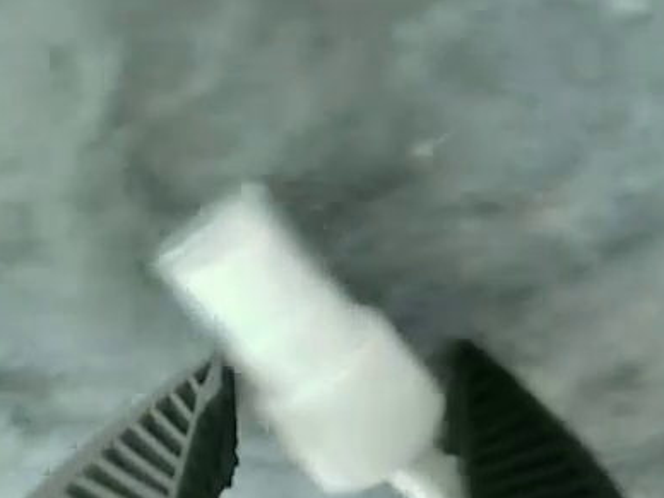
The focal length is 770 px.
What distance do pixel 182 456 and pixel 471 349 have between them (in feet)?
0.15

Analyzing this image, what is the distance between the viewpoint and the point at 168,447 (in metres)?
0.10

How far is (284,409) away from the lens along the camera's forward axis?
0.11 m

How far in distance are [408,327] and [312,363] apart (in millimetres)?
19

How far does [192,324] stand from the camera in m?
0.12

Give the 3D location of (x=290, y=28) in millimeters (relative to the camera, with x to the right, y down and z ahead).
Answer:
(-6, -29, 103)

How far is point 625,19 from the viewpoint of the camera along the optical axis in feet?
0.34

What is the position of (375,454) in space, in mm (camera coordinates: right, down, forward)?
(6, 30, 111)

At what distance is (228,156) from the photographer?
0.359 feet

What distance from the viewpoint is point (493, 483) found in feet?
0.32

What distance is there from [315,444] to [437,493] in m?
0.02

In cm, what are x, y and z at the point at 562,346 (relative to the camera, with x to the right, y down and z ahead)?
(3.6, 1.5, 12.1)

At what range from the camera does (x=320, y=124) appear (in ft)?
0.35

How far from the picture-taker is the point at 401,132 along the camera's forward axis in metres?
0.11

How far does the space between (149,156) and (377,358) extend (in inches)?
1.70

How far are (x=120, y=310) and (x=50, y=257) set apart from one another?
13 millimetres

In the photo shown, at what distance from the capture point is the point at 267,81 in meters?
0.11

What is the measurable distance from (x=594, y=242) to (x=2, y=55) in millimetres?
87
